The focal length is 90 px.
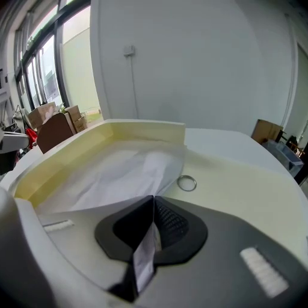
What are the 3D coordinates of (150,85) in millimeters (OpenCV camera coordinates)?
(-28, -572, 653)

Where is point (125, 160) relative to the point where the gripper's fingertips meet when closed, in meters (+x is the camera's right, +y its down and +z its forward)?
(-0.046, -0.038, 0.057)

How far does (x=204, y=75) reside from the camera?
0.54m

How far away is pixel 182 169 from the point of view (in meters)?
0.15

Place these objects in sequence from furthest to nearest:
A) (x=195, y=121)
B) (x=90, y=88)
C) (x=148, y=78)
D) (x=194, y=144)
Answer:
(x=90, y=88)
(x=195, y=121)
(x=148, y=78)
(x=194, y=144)

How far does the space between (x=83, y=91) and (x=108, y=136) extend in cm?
148.1

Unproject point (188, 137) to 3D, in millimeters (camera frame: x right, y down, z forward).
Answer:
(99, -47, 249)

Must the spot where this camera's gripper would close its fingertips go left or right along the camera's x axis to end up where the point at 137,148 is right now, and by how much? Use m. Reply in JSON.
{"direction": "left", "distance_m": 0.027}

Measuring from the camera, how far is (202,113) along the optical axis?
28.92 inches

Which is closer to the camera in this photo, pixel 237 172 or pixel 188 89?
pixel 237 172

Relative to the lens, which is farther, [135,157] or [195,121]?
[195,121]

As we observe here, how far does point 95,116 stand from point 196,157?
1.58m

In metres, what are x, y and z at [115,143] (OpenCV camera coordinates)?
(-0.095, -0.026, 0.213)

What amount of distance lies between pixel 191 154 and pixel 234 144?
0.507 feet

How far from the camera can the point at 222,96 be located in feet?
1.98

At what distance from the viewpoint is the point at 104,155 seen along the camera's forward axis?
178 millimetres

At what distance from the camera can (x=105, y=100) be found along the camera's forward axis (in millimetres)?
747

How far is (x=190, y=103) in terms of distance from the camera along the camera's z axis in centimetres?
70.5

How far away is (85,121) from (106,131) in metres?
1.27

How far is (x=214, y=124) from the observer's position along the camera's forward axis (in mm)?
779

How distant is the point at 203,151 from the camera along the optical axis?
7.48 inches

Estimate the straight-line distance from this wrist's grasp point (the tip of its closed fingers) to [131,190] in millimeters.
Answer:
37

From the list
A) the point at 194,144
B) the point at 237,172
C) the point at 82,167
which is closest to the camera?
the point at 237,172

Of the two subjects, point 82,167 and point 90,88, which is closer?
point 82,167

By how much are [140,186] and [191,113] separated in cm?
83.2

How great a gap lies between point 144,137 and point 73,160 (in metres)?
0.16
